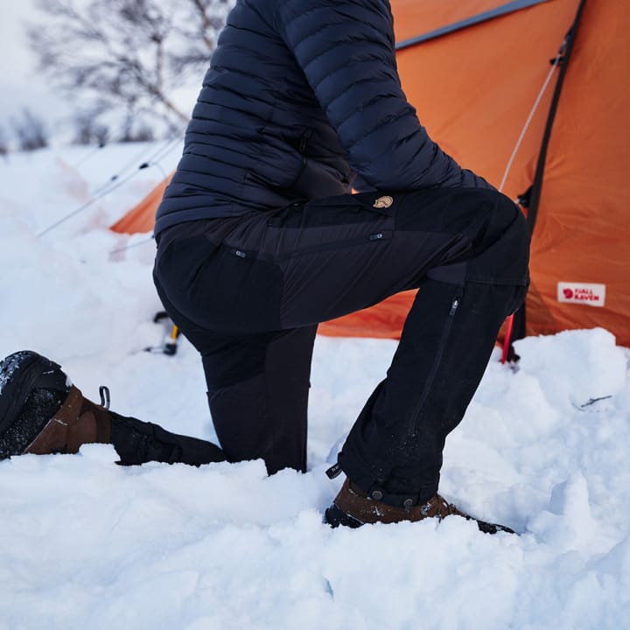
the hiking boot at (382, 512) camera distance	127 centimetres
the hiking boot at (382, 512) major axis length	29 centimetres
